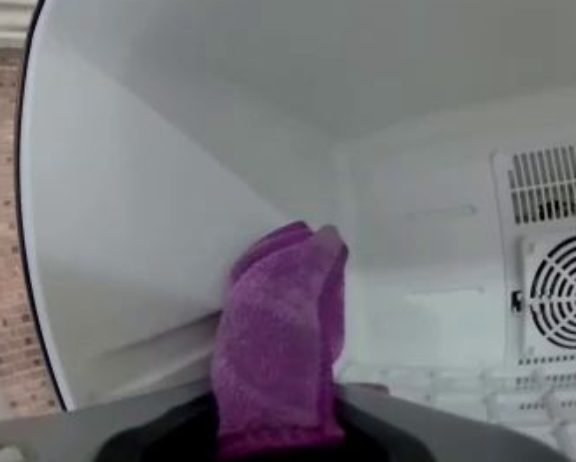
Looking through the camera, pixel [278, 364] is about 82 mm away.
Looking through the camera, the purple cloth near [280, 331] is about 88 mm away.
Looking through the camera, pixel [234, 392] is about 75 mm away.
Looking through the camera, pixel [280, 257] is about 103 mm away.
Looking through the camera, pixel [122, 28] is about 63 mm away.
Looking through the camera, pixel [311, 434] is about 68 mm away.
